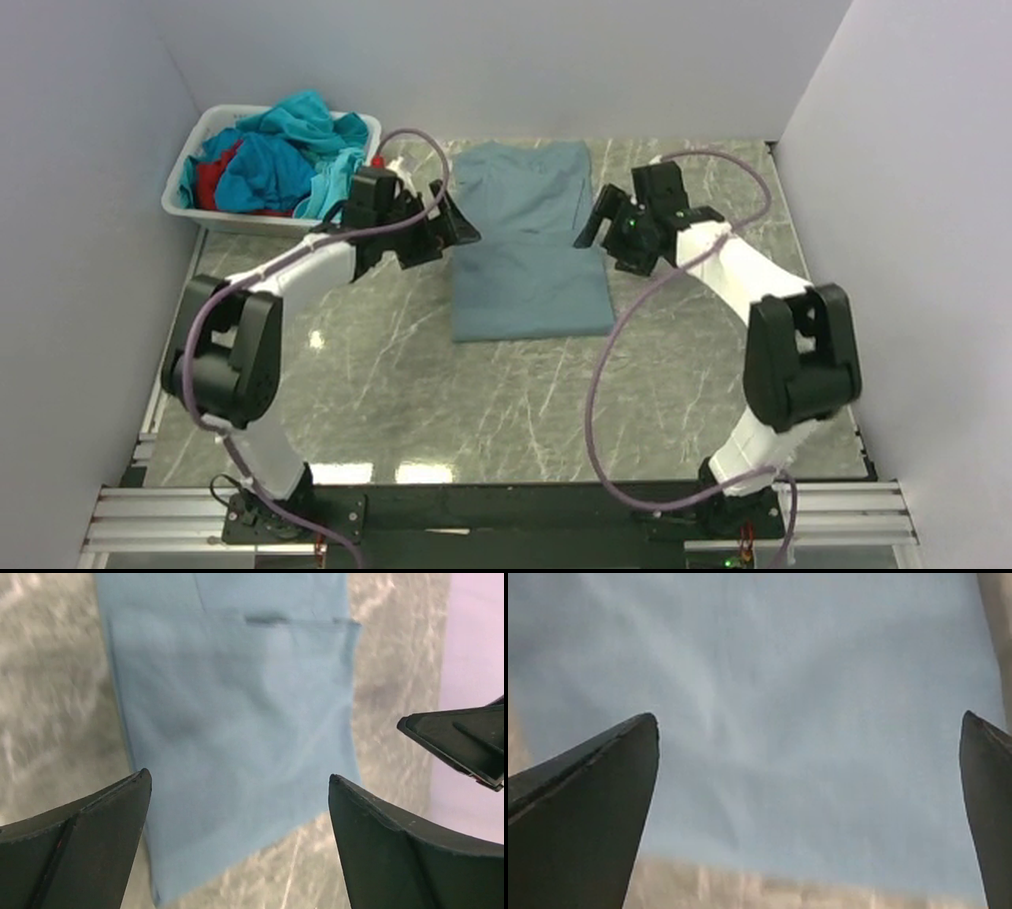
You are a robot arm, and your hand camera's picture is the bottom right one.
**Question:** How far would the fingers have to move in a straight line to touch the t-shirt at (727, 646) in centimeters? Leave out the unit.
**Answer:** 13.1

